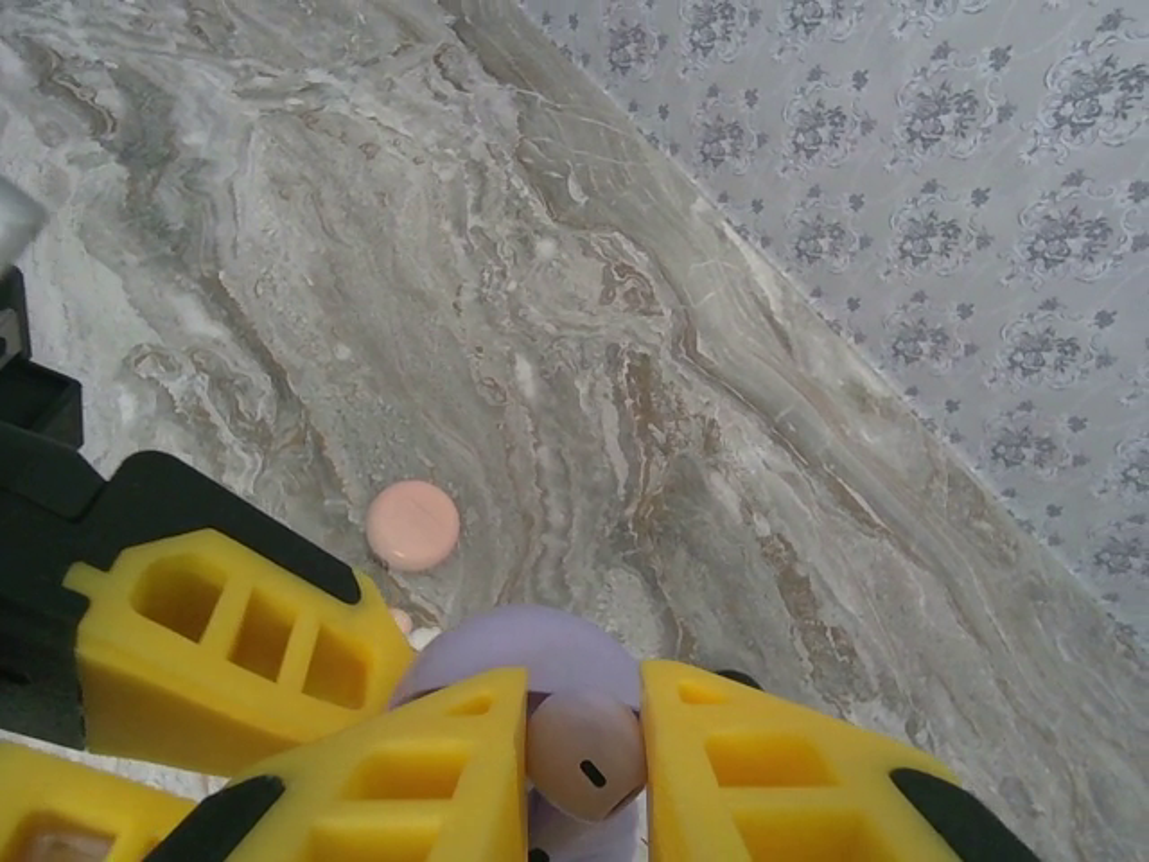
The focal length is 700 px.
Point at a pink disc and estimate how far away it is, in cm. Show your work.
Pixel: (413, 519)
Opposite edges: (367, 525), (458, 525)
Span in pixels = 458 - 367 = 91 px
Physical span ~ 4.8 cm
Distance = focal length * physical span / span in pixels = 700 * 4.8 / 91 = 36.9 cm
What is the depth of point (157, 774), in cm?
30.4
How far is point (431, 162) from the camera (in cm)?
50.9
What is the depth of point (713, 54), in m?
0.549
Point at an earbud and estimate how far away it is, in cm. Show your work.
Pixel: (584, 737)
Opposite edges: (586, 692), (586, 821)
Span in pixels = 821 - 692 = 129 px
Physical span ~ 1.5 cm
Distance = focal length * physical span / span in pixels = 700 * 1.5 / 129 = 8.1 cm
